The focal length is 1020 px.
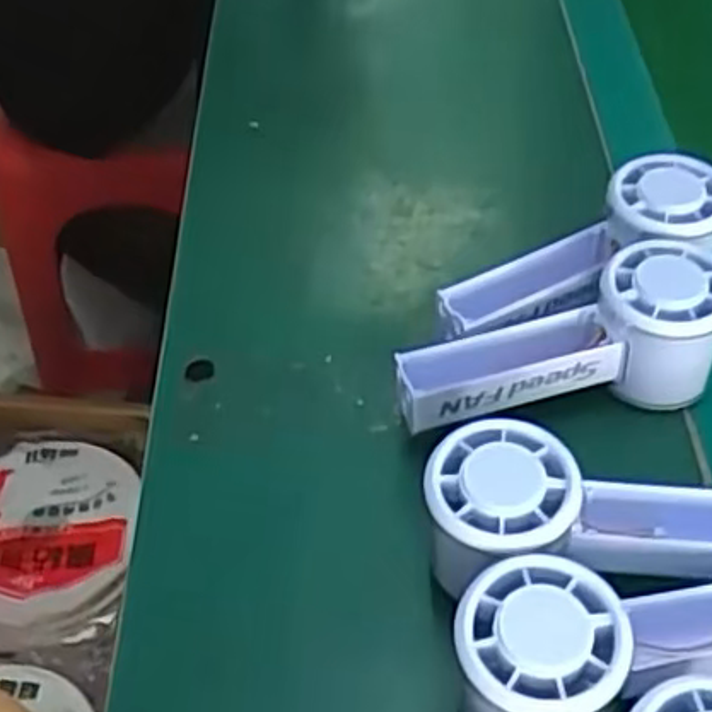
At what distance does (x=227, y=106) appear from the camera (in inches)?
39.44

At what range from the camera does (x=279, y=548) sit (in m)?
0.462

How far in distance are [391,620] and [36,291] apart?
102.9cm

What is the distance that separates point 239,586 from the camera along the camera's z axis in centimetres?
45.7

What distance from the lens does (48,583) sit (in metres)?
0.904

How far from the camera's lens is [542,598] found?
13.95 inches

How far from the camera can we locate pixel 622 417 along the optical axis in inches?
19.08

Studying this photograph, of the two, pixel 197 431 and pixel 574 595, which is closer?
pixel 574 595

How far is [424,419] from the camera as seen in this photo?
17.91 inches

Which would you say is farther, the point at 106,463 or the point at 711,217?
the point at 106,463

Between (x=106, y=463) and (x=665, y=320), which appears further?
(x=106, y=463)

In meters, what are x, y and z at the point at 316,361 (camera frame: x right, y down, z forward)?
(-0.020, 0.002, 0.516)

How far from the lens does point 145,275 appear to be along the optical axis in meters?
1.519

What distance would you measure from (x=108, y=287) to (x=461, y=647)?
4.502ft

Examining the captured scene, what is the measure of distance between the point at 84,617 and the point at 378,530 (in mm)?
521

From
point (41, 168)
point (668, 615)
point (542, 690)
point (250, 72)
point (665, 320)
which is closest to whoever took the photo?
point (542, 690)

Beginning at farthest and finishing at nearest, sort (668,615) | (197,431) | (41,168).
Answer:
(41,168) → (197,431) → (668,615)

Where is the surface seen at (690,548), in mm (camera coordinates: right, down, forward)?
(127, 73, 389)

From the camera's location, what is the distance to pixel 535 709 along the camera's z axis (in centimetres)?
33.2

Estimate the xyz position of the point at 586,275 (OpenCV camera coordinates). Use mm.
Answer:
(111, -39, 491)

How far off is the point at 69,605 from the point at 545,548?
2.059 ft

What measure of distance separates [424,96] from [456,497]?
0.522m

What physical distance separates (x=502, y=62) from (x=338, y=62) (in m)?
0.159
